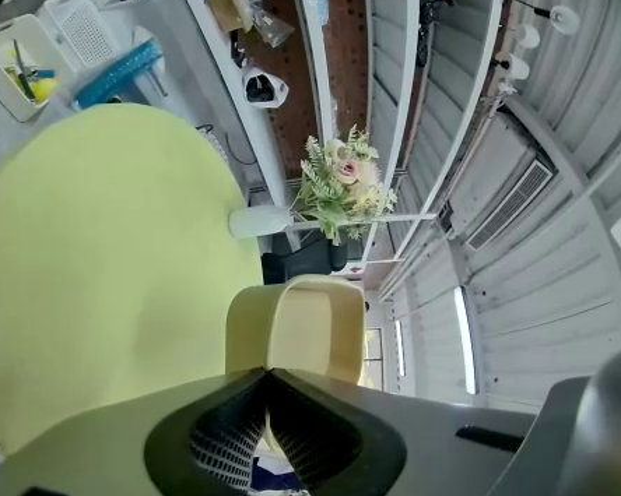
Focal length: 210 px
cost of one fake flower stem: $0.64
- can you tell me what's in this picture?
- a sideways view from a gripper over a yellow-green tabletop with a vase of flowers and a yellow bin, with shelves and a white ceiling beyond.
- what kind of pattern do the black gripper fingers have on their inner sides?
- they have a grid-like pattern of ridges or small openings.
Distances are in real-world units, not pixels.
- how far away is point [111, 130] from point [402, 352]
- The distance separating point [402, 352] and point [111, 130] is roughly 559.8cm.
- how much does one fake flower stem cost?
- $0.64 per stem
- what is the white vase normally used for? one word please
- flowers
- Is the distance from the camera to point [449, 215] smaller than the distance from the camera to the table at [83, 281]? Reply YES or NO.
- NO
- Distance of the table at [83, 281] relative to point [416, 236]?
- The vector from point [416, 236] to the table at [83, 281] has a length of 421.7cm.
